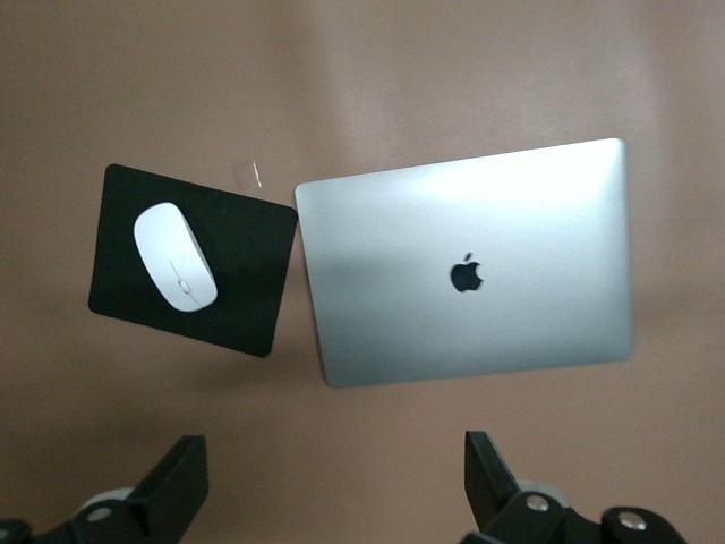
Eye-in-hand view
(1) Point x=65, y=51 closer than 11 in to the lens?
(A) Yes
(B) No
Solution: (B)
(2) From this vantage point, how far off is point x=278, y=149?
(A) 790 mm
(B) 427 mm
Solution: (B)
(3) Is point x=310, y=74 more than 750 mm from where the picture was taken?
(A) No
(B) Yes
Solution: (A)
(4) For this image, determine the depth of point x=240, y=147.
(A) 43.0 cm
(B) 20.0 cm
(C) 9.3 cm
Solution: (A)
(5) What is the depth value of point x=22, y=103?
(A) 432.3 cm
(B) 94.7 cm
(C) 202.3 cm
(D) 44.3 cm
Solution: (D)
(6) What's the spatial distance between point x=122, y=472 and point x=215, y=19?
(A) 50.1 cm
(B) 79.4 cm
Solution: (A)
